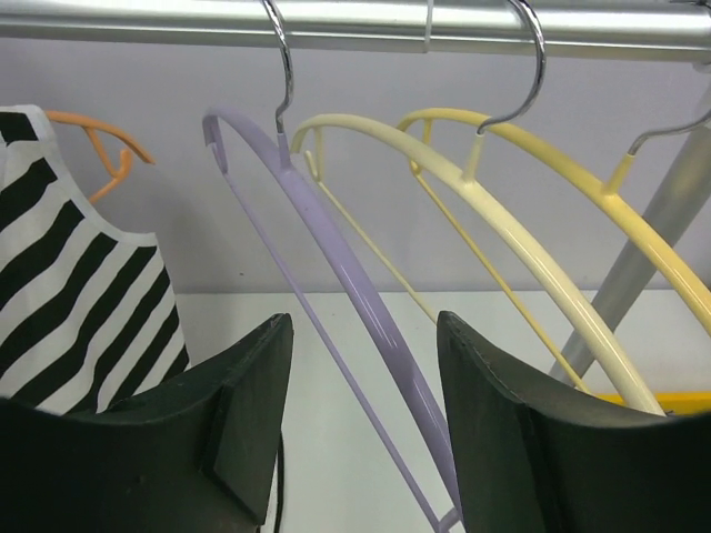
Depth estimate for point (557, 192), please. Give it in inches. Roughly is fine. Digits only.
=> 24
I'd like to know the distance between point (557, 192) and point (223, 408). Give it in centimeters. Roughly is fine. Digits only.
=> 62
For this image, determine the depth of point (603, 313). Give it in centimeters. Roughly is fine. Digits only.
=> 26
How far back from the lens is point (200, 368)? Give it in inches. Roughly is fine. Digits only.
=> 4
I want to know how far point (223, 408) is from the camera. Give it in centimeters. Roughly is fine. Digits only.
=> 8
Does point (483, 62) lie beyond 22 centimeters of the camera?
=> Yep
